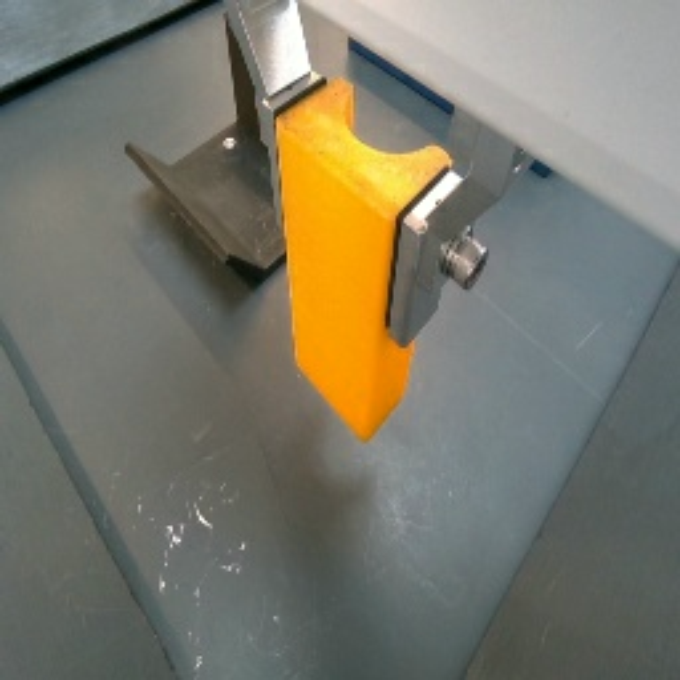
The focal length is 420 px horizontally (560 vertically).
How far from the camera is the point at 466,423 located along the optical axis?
25.0cm

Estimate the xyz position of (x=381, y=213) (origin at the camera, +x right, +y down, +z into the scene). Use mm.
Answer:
(13, -25, 110)

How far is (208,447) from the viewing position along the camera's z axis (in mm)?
239

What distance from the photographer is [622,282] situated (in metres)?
0.304

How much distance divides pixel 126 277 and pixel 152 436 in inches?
3.97

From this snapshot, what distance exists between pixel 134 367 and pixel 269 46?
0.625 ft

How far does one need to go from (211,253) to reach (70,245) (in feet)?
0.345

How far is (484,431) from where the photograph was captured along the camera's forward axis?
0.248 meters

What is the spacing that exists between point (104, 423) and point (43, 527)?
0.059m

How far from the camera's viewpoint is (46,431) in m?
0.240

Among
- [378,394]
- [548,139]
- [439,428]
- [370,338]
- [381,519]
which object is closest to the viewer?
[548,139]

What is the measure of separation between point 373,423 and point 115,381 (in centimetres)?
17.0

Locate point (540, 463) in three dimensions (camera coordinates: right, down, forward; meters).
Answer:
(0.121, 0.054, 0.240)

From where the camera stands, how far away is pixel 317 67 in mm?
421

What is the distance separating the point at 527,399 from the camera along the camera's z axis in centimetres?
25.8

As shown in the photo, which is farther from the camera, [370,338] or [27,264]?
[27,264]

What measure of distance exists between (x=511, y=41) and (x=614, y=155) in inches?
0.84

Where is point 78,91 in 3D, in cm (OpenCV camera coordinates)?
(-24.2, -17.8, 39.1)

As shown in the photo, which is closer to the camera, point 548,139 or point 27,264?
point 548,139

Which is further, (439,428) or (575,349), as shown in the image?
(575,349)

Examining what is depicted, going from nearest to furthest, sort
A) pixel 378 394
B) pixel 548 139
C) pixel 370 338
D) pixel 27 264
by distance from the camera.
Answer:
pixel 548 139
pixel 370 338
pixel 378 394
pixel 27 264

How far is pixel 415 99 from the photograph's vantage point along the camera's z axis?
1.316 ft

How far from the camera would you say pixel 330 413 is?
25.1 cm
